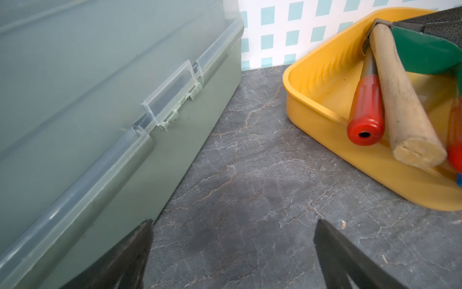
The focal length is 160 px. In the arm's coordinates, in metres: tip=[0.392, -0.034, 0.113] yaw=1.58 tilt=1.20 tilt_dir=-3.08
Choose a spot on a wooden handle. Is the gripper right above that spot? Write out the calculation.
Wooden handle: at (417, 147)
Spot straight below the gripper: (246, 258)
Error right in the image ~ 0.131 m
Error up in the image ~ 0.045 m
Image right, in the arm's axes = (cos(yaw), sin(yaw)) = (cos(1.58), sin(1.58)) = (-0.009, 1.000)
Image up, in the arm's axes = (-sin(yaw), cos(yaw)) = (-1.000, -0.009)
Move = error right * image right + error up * image up = 0.131 * (-0.009, 1.000) + 0.045 * (-1.000, -0.009) = (-0.046, 0.131) m
Goal = tip + move = (0.392, -0.034) + (-0.046, 0.131) = (0.346, 0.097) m
Length of the move = sqrt((-0.046)**2 + 0.131**2) = 0.139 m
Lined up (within 0.02 m)? 0.139 >= 0.02, so no
